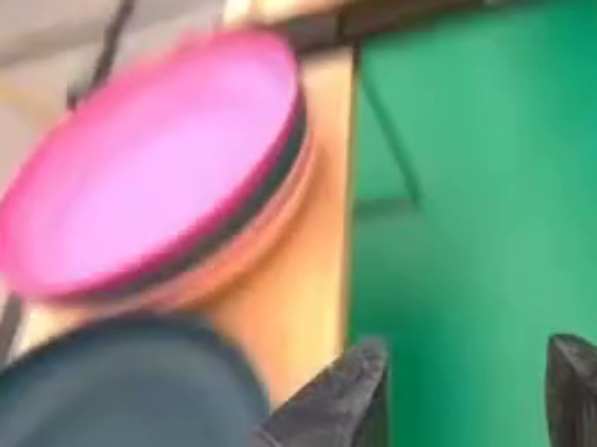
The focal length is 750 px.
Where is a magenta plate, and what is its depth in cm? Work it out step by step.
Location: (150, 164)
Endpoints: (11, 286), (286, 44)
Size in the image = √((286 - 11)² + (286 - 44)²) = 366 px
Physical size ≈ 19.3 cm
Depth = focal length · physical size / size in the image = 750 · 19.3 / 366 = 39.5 cm
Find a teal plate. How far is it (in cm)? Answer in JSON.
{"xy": [88, 438], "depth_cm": 34.3}
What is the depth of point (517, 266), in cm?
53.0
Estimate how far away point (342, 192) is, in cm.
42.1
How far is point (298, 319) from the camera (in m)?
0.375
